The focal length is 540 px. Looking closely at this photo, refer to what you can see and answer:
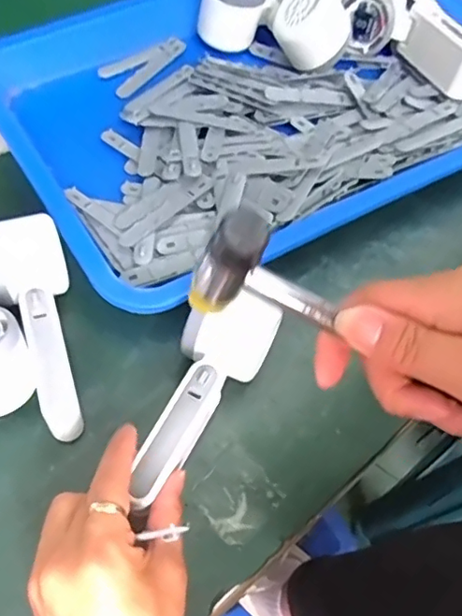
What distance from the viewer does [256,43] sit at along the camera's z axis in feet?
2.018

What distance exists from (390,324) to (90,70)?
44.8cm

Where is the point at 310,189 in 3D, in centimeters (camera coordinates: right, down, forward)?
(6.1, -9.1, 47.0)

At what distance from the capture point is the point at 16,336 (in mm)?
338

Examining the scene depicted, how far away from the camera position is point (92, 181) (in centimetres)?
49.7

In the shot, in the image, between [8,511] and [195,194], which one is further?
[195,194]

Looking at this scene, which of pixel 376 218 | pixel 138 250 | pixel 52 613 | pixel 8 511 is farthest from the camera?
pixel 376 218

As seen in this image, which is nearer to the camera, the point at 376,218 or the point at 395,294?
the point at 395,294

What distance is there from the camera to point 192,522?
0.325 meters

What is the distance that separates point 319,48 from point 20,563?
512 millimetres

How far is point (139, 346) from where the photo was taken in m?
0.394

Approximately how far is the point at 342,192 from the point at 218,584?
0.322 meters

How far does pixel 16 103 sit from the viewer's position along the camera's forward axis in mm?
537

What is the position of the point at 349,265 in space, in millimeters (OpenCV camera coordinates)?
(94, -30, 469)

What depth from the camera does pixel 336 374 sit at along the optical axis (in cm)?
27.5

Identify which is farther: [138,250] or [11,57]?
[11,57]

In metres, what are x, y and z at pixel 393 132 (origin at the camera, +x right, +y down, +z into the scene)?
(0.136, -0.145, 0.523)

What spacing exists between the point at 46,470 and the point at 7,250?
157 mm

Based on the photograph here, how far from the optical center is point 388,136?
51.8 centimetres

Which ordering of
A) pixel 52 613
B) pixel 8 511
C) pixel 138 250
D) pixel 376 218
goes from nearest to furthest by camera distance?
pixel 52 613 → pixel 8 511 → pixel 138 250 → pixel 376 218

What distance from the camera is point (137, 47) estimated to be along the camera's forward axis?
603 millimetres

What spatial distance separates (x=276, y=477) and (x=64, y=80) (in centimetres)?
43.6

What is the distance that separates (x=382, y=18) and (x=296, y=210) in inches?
9.84
